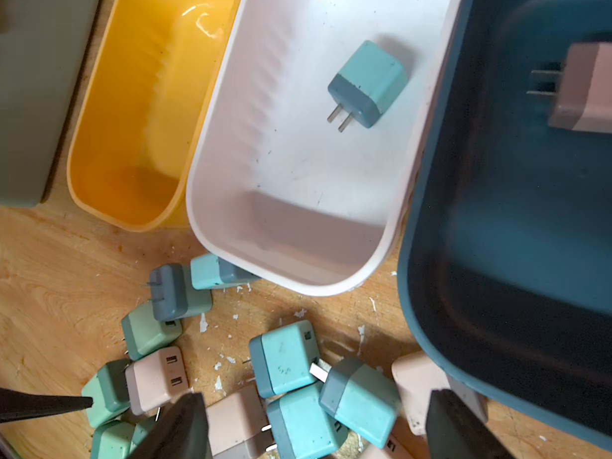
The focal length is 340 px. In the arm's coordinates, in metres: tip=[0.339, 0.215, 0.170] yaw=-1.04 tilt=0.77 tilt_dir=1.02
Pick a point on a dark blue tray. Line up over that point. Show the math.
Dark blue tray: pixel (603, 260)
Going straight down, the gripper lands at: (411, 340)
Error right in the image ~ 0.111 m
Error up in the image ~ 0.049 m
Image right, in the arm's axes = (cos(yaw), sin(yaw)) = (cos(-1.04), sin(-1.04)) = (0.506, -0.862)
Image up, in the arm's axes = (-sin(yaw), cos(yaw)) = (0.862, 0.506)
Move = error right * image right + error up * image up = 0.111 * (0.506, -0.862) + 0.049 * (0.862, 0.506) = (0.098, -0.071) m
Goal = tip + move = (0.339, 0.215) + (0.098, -0.071) = (0.437, 0.144) m
Length of the move = sqrt(0.098**2 + (-0.071)**2) = 0.121 m
Already lined up (within 0.02 m)? 0.121 >= 0.02, so no
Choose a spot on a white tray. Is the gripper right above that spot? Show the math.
White tray: pixel (298, 191)
Going straight down, the gripper lands at: (411, 340)
Error right in the image ~ -0.089 m
Error up in the image ~ 0.110 m
Image right, in the arm's axes = (cos(yaw), sin(yaw)) = (cos(-1.04), sin(-1.04)) = (0.506, -0.862)
Image up, in the arm's axes = (-sin(yaw), cos(yaw)) = (0.862, 0.506)
Move = error right * image right + error up * image up = -0.089 * (0.506, -0.862) + 0.110 * (0.862, 0.506) = (0.050, 0.132) m
Goal = tip + move = (0.339, 0.215) + (0.050, 0.132) = (0.389, 0.347) m
Length of the move = sqrt(0.050**2 + 0.132**2) = 0.141 m
Lined up (within 0.02 m)? 0.141 >= 0.02, so no
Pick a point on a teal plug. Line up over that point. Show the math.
Teal plug: pixel (367, 83)
Going straight down, the gripper lands at: (411, 340)
Error right in the image ~ -0.017 m
Error up in the image ~ 0.169 m
Image right, in the arm's axes = (cos(yaw), sin(yaw)) = (cos(-1.04), sin(-1.04)) = (0.506, -0.862)
Image up, in the arm's axes = (-sin(yaw), cos(yaw)) = (0.862, 0.506)
Move = error right * image right + error up * image up = -0.017 * (0.506, -0.862) + 0.169 * (0.862, 0.506) = (0.137, 0.100) m
Goal = tip + move = (0.339, 0.215) + (0.137, 0.100) = (0.476, 0.315) m
Length of the move = sqrt(0.137**2 + 0.100**2) = 0.170 m
Already lined up (within 0.02 m)? 0.170 >= 0.02, so no
